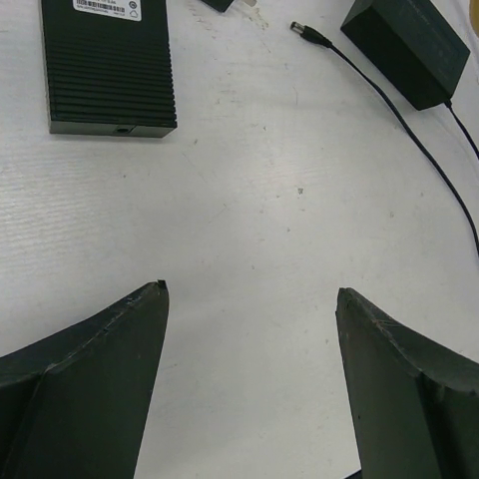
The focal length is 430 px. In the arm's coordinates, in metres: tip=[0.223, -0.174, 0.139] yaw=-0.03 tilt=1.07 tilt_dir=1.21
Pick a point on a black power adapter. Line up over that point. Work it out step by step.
Black power adapter: at (107, 45)
Where the gripper would land: (146, 289)
Error right in the picture ≈ -0.034 m
Error up in the picture ≈ 0.132 m
Picture right, in the arm's axes = (cos(yaw), sin(yaw)) = (cos(-0.03), sin(-0.03)) = (1.000, -0.030)
Picture up, in the arm's axes = (-sin(yaw), cos(yaw)) = (0.030, 1.000)
Move = error right × picture right + error up × picture up = -0.034 × (1.000, -0.030) + 0.132 × (0.030, 1.000) = (-0.030, 0.133) m
New position = tip + move = (0.223, -0.174) + (-0.030, 0.133) = (0.193, -0.041) m
Distance to move = √((-0.030)² + 0.133²) = 0.136 m
Already lined up (within 0.02 m)? 0.136 ≥ 0.02, so no
